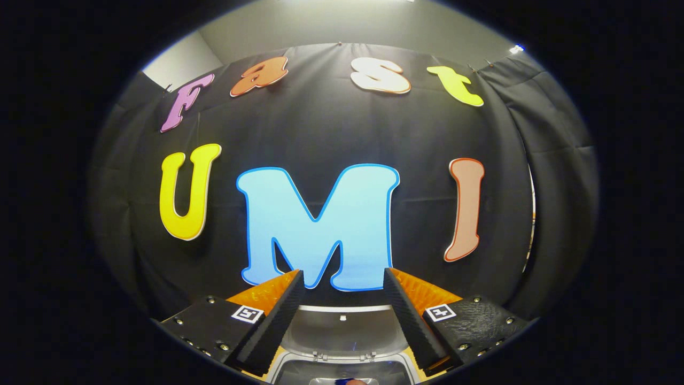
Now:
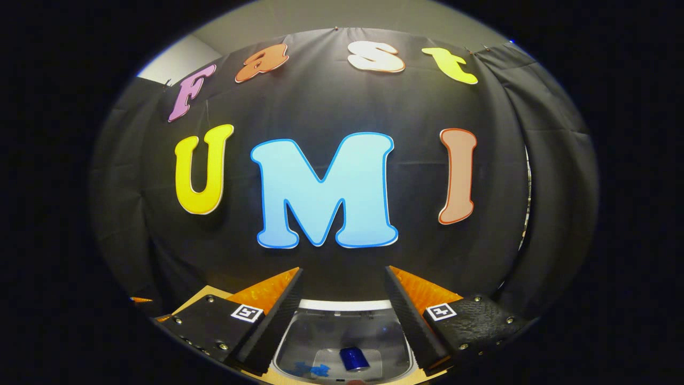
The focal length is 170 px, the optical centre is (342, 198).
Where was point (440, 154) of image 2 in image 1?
[448, 188]
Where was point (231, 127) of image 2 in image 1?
[218, 147]
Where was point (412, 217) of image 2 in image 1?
[416, 258]
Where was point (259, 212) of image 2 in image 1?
[244, 247]
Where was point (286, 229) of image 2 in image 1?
[274, 269]
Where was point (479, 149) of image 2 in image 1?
[486, 180]
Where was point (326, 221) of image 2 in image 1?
[320, 264]
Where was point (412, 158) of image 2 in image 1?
[419, 193]
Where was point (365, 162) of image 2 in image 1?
[367, 198]
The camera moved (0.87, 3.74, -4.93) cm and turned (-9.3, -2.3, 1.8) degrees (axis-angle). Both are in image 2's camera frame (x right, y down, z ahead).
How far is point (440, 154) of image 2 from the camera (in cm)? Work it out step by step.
Match in image 1: (448, 188)
Lens distortion: too large to triangulate
Estimated depth ≈ 37.8 cm
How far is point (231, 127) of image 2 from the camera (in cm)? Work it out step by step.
Match in image 1: (218, 147)
Lens distortion: too large to triangulate
Estimated depth ≈ 36.7 cm
